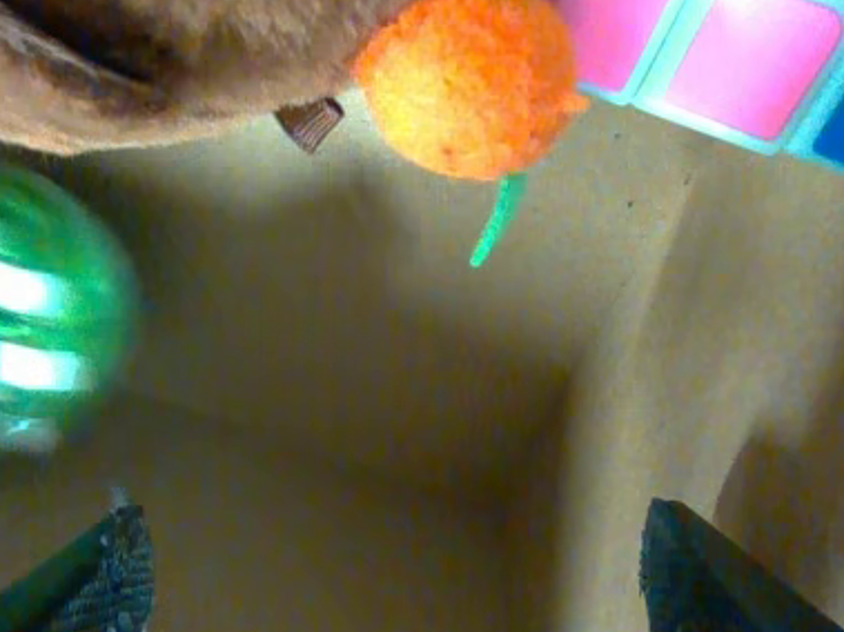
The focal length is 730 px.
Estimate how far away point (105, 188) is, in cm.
16.4
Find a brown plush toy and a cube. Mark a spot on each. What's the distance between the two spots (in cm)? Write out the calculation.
Brown plush toy: pixel (70, 14), depth ≈ 7.0 cm
Cube: pixel (764, 27), depth ≈ 7.9 cm
Difference across the image ≈ 7.3 cm
Depth difference = 7.9 - 7.0 = 0.9 cm
Distance = √(difference across the image² + depth difference²) = √(7.3² + 0.9²) = 7.4 cm
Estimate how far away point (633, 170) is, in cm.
15.2
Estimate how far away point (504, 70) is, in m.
0.074
